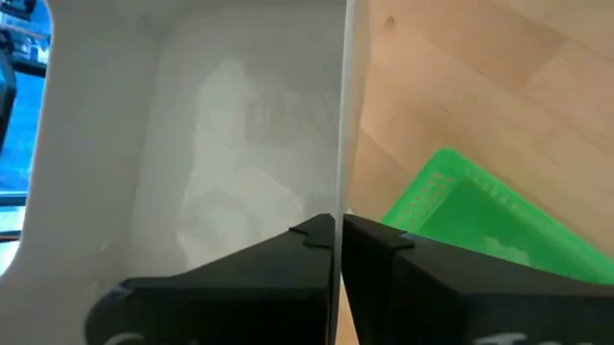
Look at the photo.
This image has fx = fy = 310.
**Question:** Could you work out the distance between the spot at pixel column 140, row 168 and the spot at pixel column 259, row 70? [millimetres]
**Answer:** 109 millimetres

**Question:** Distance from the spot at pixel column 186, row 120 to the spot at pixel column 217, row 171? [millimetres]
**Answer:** 44 millimetres

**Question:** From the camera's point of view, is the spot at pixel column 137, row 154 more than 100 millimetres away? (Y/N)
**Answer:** Y

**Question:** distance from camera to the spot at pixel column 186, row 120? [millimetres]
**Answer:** 218 millimetres

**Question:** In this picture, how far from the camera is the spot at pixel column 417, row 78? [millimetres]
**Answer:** 244 millimetres

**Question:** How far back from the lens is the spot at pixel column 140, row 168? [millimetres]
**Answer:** 220 millimetres

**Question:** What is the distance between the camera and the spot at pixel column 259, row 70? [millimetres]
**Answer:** 210 millimetres

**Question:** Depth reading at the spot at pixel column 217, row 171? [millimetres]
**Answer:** 211 millimetres

